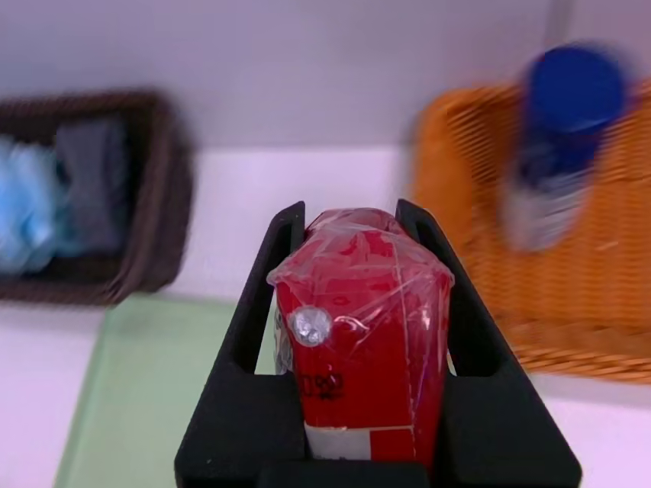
Pixel (244, 214) sits deeper in the scene than pixel (531, 287), by 109mm.
In camera coordinates, pixel (386, 383) has a depth of 65mm.
From the viewpoint of this photo, pixel (78, 128) is 453mm away.
Seen from the camera, pixel (484, 69) lies at a depth of 360mm.
Pixel (364, 119) is at a depth of 438mm.
Pixel (142, 130) appears at a camera distance of 454mm.
